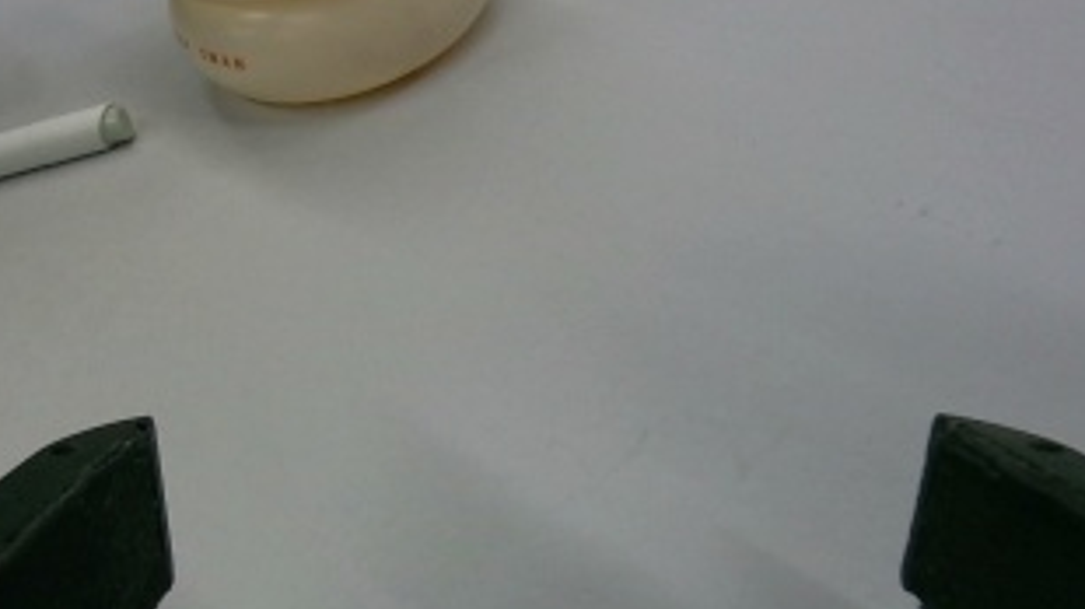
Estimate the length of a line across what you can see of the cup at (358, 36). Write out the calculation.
True size ~ 8.1 cm
Opposite edges: (180, 36), (463, 36)
Apparent size = 463 - 180 = 283 px
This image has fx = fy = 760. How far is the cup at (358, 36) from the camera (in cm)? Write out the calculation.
Depth = focal length * true size / apparent size = 760 * 8.1 / 283 = 21.8 cm
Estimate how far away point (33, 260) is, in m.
0.209
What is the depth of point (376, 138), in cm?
21.1
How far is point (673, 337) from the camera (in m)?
0.151
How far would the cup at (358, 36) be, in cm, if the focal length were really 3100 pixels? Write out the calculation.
Depth = focal length * true size / apparent size = 3100 * 8.1 / 283 = 88.7 cm
